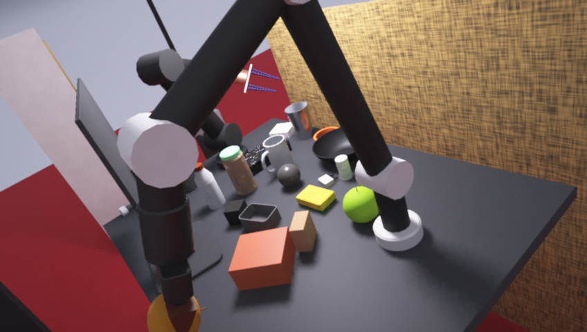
The camera's distance to the box seen at (282, 130) comes out to 1389 mm.
The depth at the charger seen at (327, 180) is 1040 mm.
The tray seen at (259, 215) and the charger seen at (327, 180) are 206 mm apart.
The estimated distance from the block seen at (235, 211) to the box seen at (282, 130) is 474 mm.
